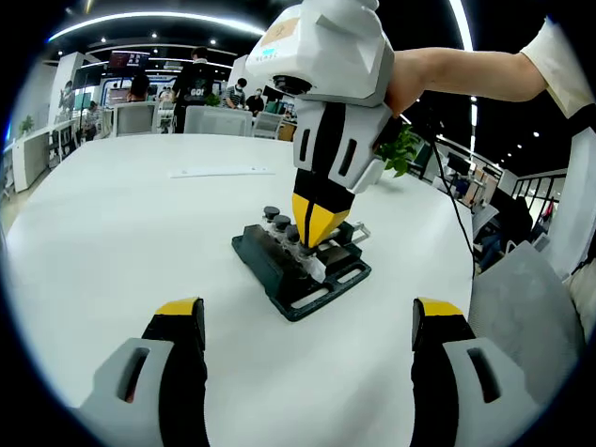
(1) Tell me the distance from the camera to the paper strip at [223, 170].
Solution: Approx. 0.490 m.
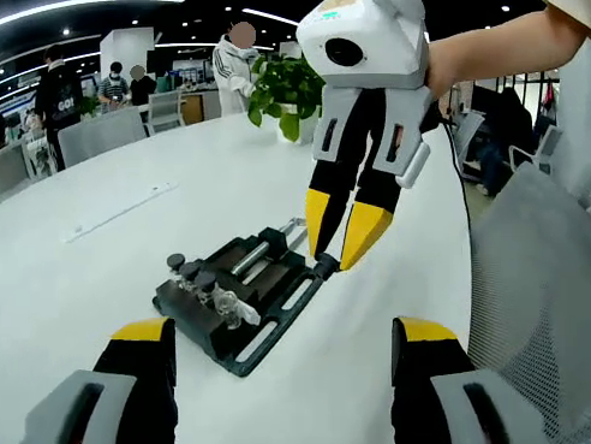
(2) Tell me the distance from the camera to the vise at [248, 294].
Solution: Approx. 0.222 m.
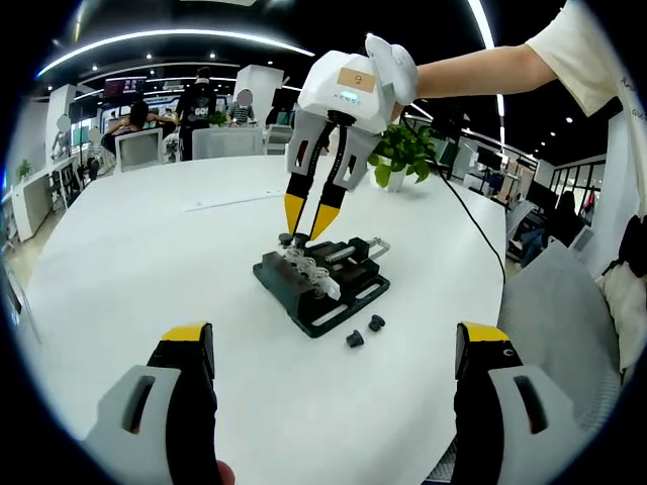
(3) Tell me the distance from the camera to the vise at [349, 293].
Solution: Approx. 0.276 m.
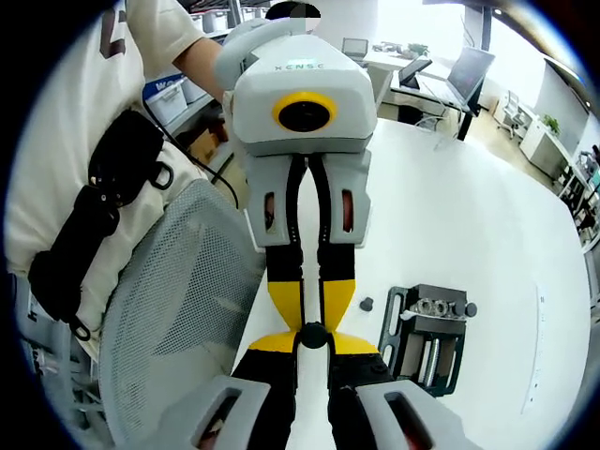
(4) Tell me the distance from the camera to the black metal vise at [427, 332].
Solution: Approx. 0.191 m.
